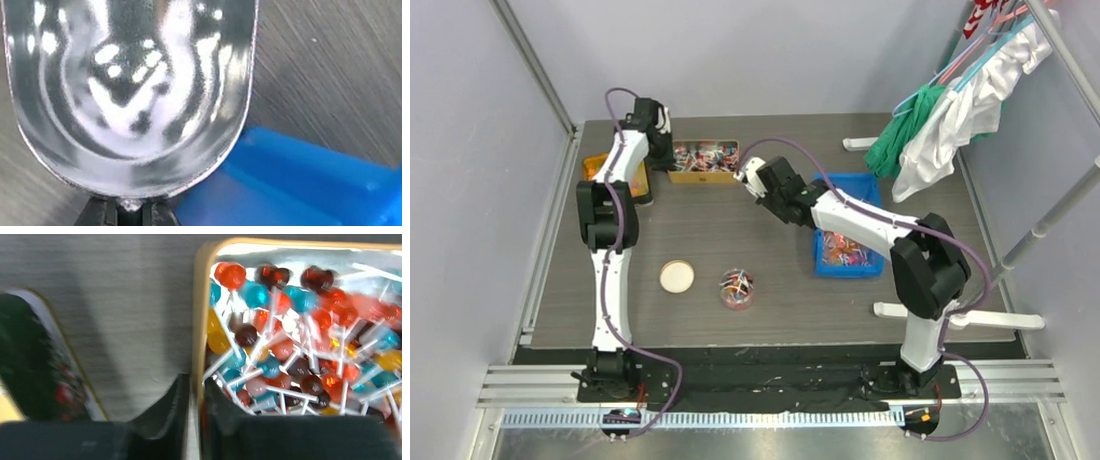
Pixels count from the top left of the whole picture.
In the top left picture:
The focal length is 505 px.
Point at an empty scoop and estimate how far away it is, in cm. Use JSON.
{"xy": [129, 5], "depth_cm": 12.2}
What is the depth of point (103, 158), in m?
0.128
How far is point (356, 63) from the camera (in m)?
0.292
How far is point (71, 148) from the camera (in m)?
0.126
